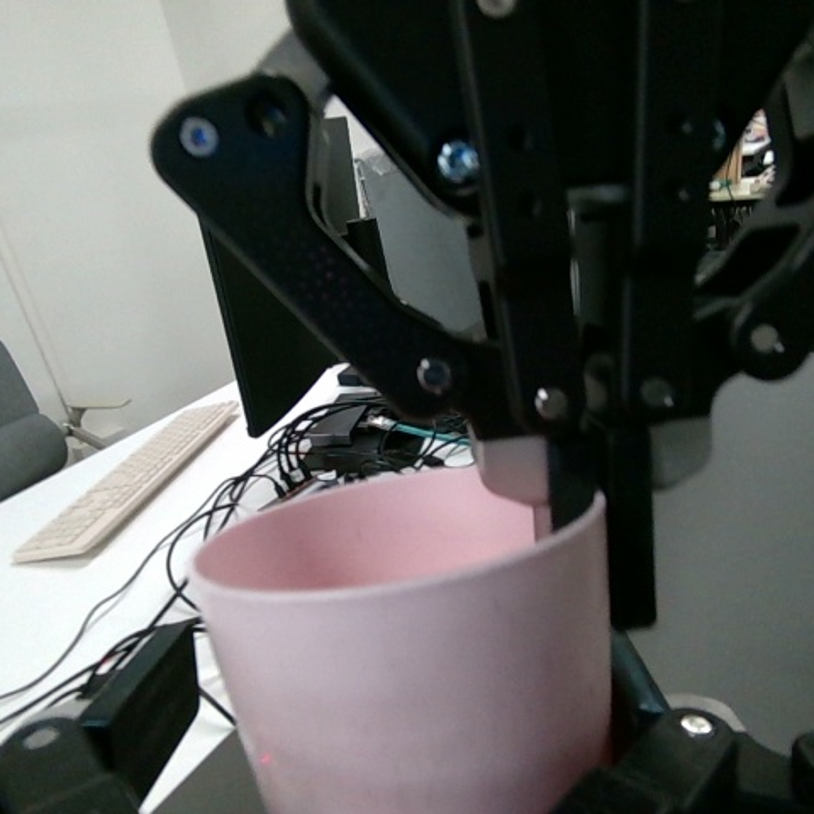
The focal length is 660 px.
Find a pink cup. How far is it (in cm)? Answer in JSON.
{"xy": [411, 648], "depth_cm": 9.2}
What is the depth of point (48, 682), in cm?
64.7
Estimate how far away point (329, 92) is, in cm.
10.1
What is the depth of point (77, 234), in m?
2.085
